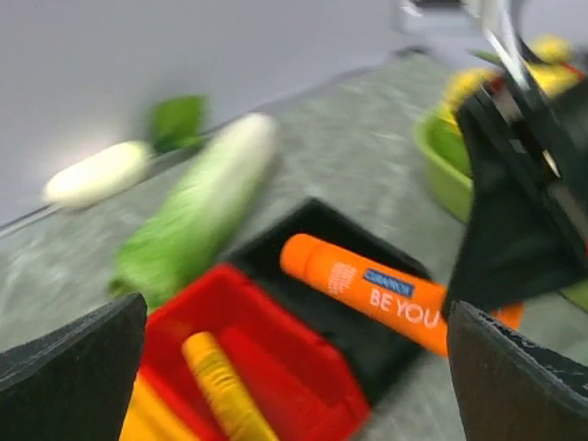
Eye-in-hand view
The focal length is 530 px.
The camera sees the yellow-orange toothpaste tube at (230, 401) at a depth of 16.9 in.
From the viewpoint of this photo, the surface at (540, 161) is 8.7 in away.
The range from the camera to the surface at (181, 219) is 20.6 in.
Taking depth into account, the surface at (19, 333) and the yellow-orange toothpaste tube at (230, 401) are 9.5 in apart.
